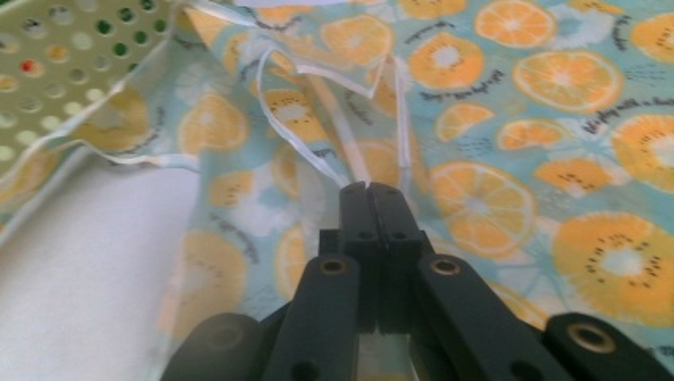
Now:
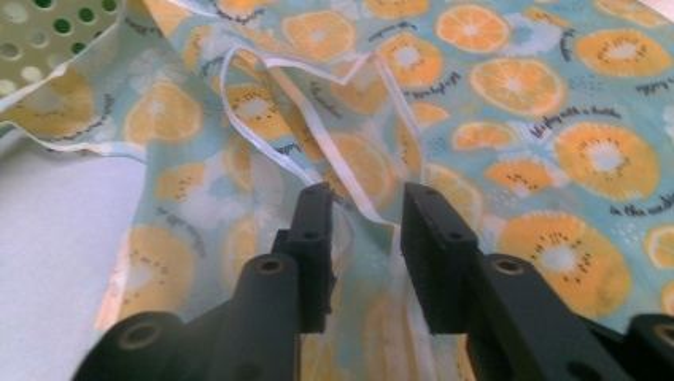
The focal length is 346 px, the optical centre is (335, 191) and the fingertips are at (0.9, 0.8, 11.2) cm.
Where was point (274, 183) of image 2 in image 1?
[315, 190]
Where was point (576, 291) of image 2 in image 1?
[644, 296]
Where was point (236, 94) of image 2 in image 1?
[274, 98]
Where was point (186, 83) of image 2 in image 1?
[231, 94]
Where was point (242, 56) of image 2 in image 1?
[278, 62]
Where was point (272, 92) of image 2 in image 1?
[309, 98]
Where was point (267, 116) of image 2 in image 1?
[305, 121]
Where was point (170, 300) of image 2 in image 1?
[225, 303]
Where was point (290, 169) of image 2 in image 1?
[326, 172]
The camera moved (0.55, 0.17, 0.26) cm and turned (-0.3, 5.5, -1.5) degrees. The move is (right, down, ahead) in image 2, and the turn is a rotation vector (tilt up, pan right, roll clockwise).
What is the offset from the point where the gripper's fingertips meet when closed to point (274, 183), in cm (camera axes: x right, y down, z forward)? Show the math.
Match in image 1: (315, 190)
Lens distortion: small
Corrected for the turn = (315, 190) rotated by (0.3, -5.5, 1.5) degrees = (281, 187)
Shift in x = 281 - 274 = 7 px, too small to triangulate
Depth ≈ 15.5 cm
Right of the camera = (x - centre x) × depth / focal length = (274 - 335) × 15.5 / 346 = -2.7 cm
Down from the camera = (y - centre y) × depth / focal length = (183 - 191) × 15.5 / 346 = -0.4 cm
Offset = (right, down, depth) - fingertips = (-2.7, -0.4, 15.5) - (0.9, 0.8, 11.2) = (-3.6, -1.2, 4.3) cm
Is that point where the fingertips would close? no
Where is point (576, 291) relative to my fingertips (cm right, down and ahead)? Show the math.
Match in image 1: (644, 296)
Lens distortion: small
Corrected for the turn = (644, 296) rotated by (0.3, -5.5, 1.5) degrees = (586, 293)
Shift in x = 586 - 576 = 10 px
Pixels from centre = 586 - 335 = 251 px
Depth = (focal length × move right - pixels from centre × move ahead) / shift = (346 × 0.55 - 251 × 0.26) / 10 = (190.3 - 65.26) / 10 = 125.04 / 10 = 12.5 cm
Right of the camera = (x - centre x) × depth / focal length = (576 - 335) × 12.5 / 346 = 8.7 cm
Down from the camera = (y - centre y) × depth / focal length = (291 - 191) × 12.5 / 346 = 3.6 cm
Offset = (right, down, depth) - fingertips = (8.7, 3.6, 12.5) - (0.9, 0.8, 11.2) = (7.8, 2.8, 1.3) cm
Is that point where the fingertips would close? no
